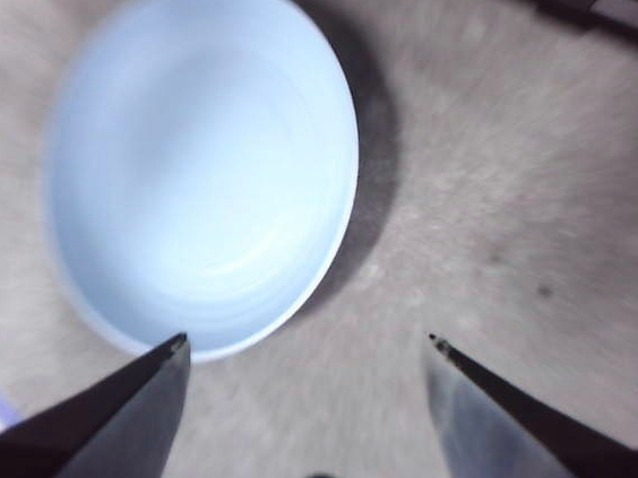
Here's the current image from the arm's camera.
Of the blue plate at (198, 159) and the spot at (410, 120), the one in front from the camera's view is the spot at (410, 120).
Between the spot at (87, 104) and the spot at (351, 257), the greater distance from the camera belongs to the spot at (87, 104).
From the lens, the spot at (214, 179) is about 28.7 centimeters away.
